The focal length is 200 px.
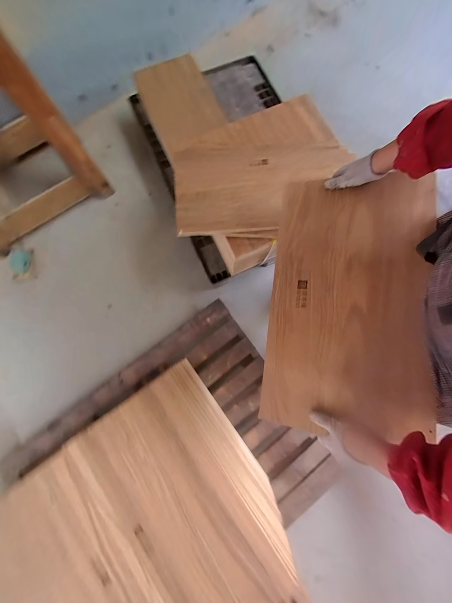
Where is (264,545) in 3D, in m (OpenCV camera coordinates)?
(0.101, 0.630, 0.528)

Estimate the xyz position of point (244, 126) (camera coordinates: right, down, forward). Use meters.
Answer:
(0.075, -0.701, 0.818)

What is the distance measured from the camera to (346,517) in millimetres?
1079

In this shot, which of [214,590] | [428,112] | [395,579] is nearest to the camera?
[428,112]

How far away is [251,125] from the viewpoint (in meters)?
0.820

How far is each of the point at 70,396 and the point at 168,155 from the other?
147.0cm

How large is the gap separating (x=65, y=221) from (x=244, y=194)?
1005 millimetres

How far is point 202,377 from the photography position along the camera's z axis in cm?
96.3

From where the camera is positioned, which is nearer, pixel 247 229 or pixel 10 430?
pixel 247 229

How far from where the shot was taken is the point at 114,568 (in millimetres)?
529

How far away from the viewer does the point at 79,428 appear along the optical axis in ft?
2.827

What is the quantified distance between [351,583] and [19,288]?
2.185 m

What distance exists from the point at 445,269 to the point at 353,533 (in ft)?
4.682

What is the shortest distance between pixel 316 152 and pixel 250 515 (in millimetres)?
1174

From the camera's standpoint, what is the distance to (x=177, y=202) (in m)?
0.736

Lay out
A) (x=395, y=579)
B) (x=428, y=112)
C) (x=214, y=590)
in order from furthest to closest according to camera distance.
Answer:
(x=395, y=579), (x=214, y=590), (x=428, y=112)

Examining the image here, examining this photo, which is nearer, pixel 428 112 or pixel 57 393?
pixel 428 112

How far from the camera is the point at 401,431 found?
39.4 cm

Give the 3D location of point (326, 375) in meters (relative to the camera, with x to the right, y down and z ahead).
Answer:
(0.229, 0.169, 0.465)

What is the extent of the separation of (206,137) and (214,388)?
1.050 m

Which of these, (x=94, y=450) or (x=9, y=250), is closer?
(x=94, y=450)

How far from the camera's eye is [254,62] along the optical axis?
3.916 ft

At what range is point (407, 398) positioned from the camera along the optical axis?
1.328ft
